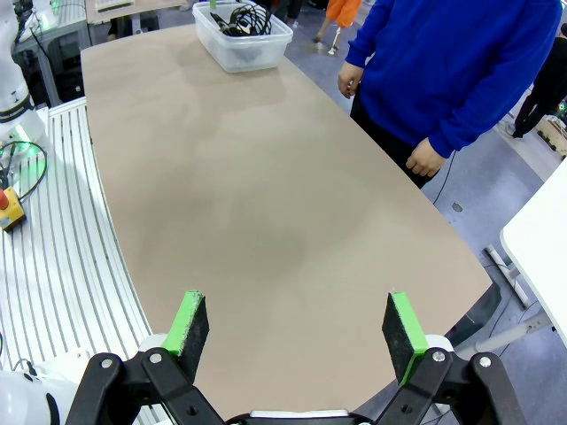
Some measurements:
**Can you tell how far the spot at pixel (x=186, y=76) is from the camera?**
77 centimetres

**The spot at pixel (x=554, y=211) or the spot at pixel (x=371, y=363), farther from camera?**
The spot at pixel (x=554, y=211)

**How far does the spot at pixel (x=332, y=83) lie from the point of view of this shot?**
260 centimetres

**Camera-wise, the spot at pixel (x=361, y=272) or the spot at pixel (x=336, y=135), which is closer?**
The spot at pixel (x=361, y=272)

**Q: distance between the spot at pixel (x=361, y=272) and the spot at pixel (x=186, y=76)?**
66 centimetres

